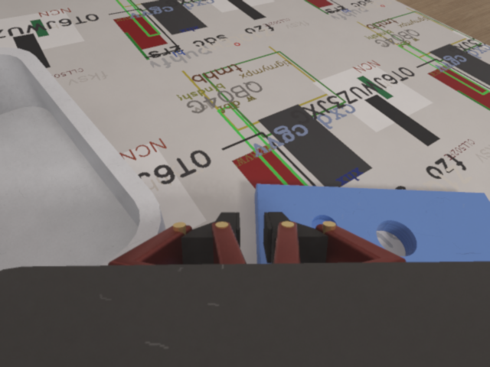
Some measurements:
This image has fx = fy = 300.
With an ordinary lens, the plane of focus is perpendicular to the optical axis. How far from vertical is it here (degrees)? 52
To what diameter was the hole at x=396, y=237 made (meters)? 0.022
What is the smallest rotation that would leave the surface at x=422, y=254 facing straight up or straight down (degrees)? 0
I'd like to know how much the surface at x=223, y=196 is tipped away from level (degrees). 0
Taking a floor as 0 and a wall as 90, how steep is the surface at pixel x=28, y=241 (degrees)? 0
